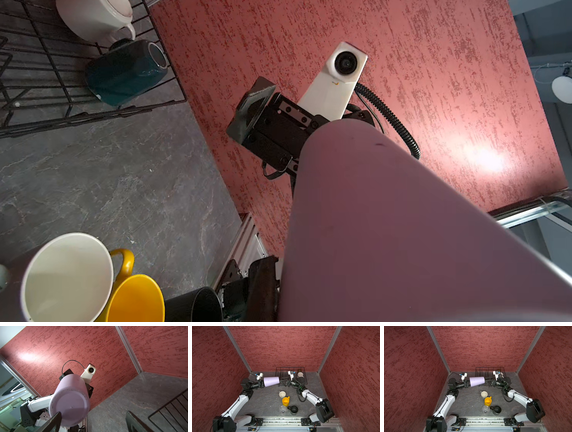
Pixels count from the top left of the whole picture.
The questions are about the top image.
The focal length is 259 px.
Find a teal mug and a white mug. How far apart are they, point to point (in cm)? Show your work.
Teal mug: pixel (125, 72), depth ≈ 43.2 cm
White mug: pixel (91, 8), depth ≈ 42.8 cm
Difference across the image ≈ 11.3 cm
Depth difference = 43.2 − 42.8 = 0.4 cm
Total distance = √(difference across the image² + depth difference²) = √(11.3² + 0.4²) = 11.3 cm
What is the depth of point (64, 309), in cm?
25.1
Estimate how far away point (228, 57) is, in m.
0.82
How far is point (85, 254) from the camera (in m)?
0.27
